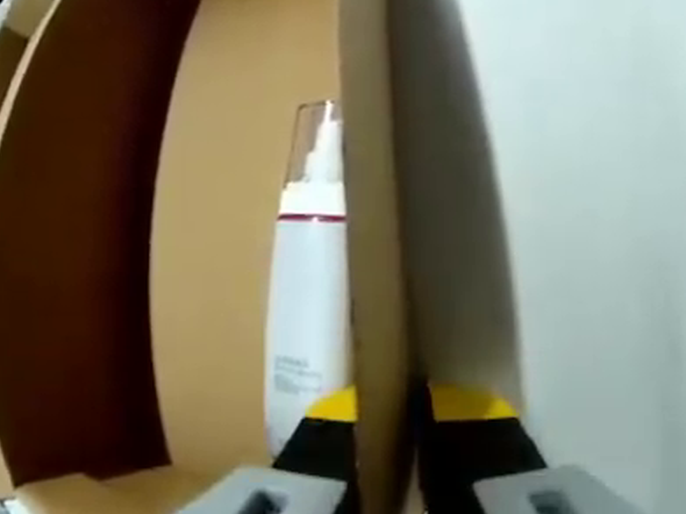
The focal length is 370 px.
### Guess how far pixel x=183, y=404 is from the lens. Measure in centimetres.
16.0 cm

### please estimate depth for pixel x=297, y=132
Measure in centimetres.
12.3 cm

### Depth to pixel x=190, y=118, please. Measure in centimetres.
17.6 cm

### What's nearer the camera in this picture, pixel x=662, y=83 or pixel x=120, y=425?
Pixel x=662, y=83

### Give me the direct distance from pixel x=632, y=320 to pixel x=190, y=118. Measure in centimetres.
22.1 cm

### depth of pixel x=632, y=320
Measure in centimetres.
10.1 cm

